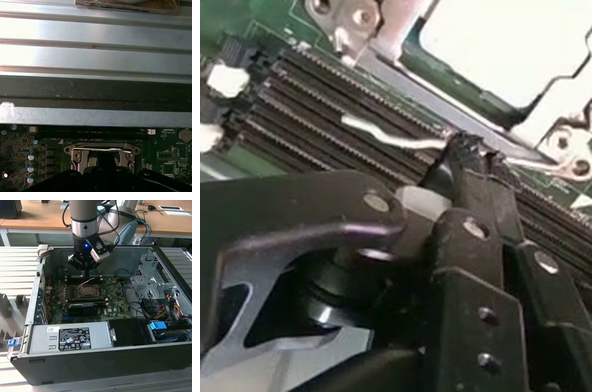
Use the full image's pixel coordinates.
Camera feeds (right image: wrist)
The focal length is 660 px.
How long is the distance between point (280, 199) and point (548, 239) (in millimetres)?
136

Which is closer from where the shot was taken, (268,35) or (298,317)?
(298,317)

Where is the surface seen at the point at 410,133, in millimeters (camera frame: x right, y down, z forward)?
(5, -19, 207)

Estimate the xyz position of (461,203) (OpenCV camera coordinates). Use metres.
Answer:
(0.013, 0.002, 0.132)

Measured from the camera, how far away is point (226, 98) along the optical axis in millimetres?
194

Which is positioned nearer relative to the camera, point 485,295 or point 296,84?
point 485,295

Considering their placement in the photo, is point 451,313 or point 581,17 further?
point 581,17

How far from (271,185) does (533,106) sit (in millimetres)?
112

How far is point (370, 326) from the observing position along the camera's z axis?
112 mm

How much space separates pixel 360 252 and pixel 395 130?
0.343 ft

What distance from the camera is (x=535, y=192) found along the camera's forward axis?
213 millimetres

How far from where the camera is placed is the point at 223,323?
0.09 meters

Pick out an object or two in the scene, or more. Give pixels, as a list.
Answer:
- thin wire locking lever (398, 142)

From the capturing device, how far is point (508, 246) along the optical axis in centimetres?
12.6

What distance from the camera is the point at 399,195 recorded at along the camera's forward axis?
12.7 centimetres

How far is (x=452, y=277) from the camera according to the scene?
3.81 inches

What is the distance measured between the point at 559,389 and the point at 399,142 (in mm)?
126

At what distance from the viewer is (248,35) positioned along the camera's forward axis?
19.9 cm
